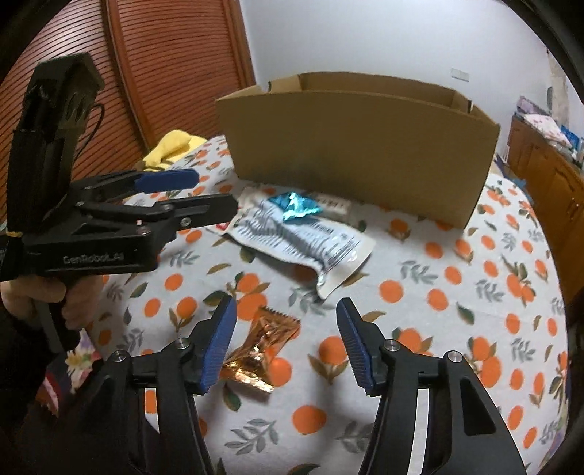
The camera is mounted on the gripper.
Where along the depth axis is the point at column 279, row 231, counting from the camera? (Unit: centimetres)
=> Approx. 20.4 cm.
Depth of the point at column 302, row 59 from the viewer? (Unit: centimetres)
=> Approx. 153.8 cm.
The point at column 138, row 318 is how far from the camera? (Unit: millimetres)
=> Approx. 171 mm.
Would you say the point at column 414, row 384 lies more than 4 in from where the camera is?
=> No.
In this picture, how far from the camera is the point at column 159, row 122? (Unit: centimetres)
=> Approx. 70.0 cm.
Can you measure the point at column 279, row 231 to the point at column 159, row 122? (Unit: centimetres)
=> Approx. 84.3 cm.
